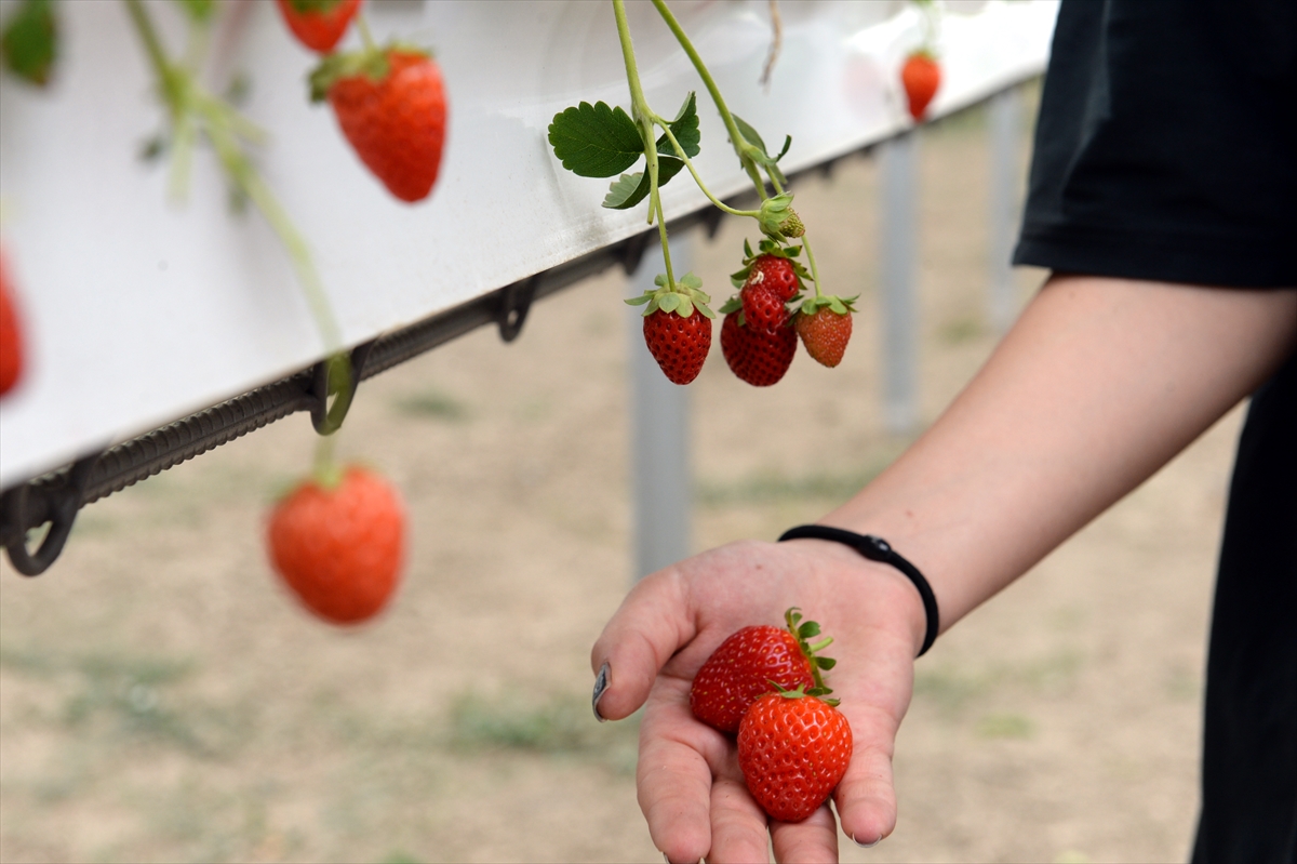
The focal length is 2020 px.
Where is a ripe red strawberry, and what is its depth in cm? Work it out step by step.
Location: (339, 545)
Endpoints: (337, 623), (346, 467)
Span in pixels = √((346 − 337)² + (623 − 467)²) = 156 px
Real span ≈ 3.6 cm
Depth = focal length × real span ÷ span in pixels = 2020 × 3.6 ÷ 156 = 46.6 cm
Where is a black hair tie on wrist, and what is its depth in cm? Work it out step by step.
Location: (878, 556)
Endpoints: (798, 526), (939, 615)
Span in pixels = √((939 − 798)² + (615 − 526)²) = 167 px
Real span ≈ 6.5 cm
Depth = focal length × real span ÷ span in pixels = 2020 × 6.5 ÷ 167 = 78.6 cm
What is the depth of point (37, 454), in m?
0.467
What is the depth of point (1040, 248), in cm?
86.3
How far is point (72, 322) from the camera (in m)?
0.471
